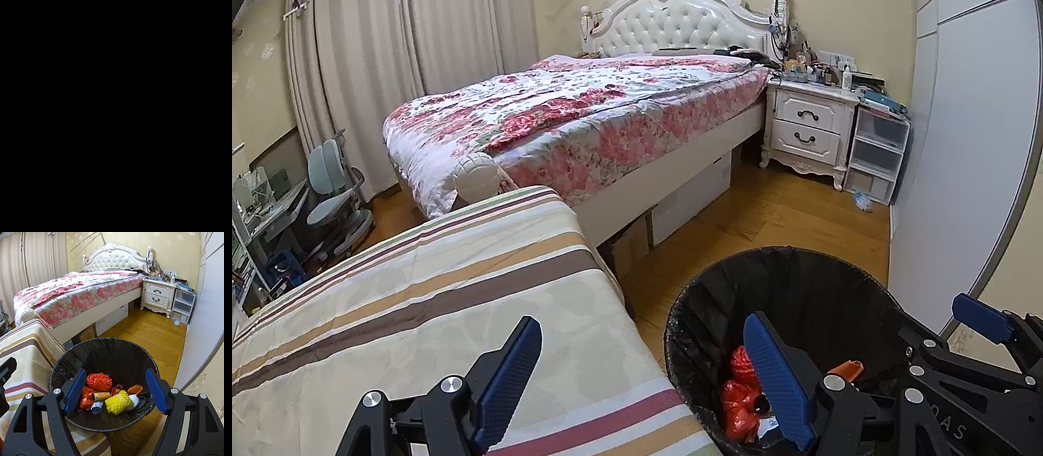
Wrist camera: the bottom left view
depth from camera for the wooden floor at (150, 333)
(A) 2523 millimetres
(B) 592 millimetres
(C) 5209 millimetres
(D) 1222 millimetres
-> (D) 1222 millimetres
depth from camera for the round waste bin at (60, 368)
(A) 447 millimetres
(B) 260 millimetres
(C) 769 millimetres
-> (B) 260 millimetres
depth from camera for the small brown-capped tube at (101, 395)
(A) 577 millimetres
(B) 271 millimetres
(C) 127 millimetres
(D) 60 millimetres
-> (B) 271 millimetres
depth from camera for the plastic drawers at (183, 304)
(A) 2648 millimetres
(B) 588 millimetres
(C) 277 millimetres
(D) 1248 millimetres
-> (D) 1248 millimetres
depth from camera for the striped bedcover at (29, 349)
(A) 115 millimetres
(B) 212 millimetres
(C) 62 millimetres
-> (B) 212 millimetres
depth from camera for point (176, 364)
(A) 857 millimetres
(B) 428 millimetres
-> (A) 857 millimetres
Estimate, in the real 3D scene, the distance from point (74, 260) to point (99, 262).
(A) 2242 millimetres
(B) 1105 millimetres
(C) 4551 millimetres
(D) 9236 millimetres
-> (B) 1105 millimetres
